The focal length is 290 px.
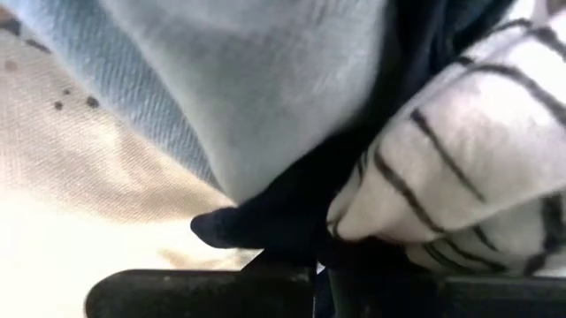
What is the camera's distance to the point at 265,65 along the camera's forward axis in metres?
0.061

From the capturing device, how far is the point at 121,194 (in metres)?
0.109

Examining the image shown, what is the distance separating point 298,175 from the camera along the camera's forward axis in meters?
0.077

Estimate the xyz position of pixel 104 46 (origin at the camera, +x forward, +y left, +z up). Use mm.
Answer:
(66, 42, 27)

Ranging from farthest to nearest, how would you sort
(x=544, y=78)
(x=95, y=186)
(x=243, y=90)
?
1. (x=95, y=186)
2. (x=243, y=90)
3. (x=544, y=78)

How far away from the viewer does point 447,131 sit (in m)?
0.050

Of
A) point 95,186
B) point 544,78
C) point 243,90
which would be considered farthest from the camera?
point 95,186

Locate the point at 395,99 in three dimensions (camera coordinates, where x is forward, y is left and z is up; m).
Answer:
(0.072, -0.028, 0.016)

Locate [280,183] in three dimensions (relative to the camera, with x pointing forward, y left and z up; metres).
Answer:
(0.078, 0.001, -0.006)

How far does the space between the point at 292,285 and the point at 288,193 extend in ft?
0.148

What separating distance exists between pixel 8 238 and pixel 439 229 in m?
0.135

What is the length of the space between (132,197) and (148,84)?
5.8cm

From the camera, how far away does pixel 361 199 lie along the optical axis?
0.063m

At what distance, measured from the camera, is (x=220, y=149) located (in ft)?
0.243

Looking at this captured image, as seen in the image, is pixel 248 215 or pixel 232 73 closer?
pixel 232 73

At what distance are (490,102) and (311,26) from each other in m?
0.035

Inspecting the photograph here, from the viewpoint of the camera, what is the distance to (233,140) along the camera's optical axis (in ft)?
0.237

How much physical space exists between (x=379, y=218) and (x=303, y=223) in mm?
24

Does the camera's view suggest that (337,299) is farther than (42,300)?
No

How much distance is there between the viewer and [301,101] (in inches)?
2.59

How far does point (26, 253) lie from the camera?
0.340 ft

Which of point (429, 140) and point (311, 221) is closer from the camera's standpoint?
point (429, 140)
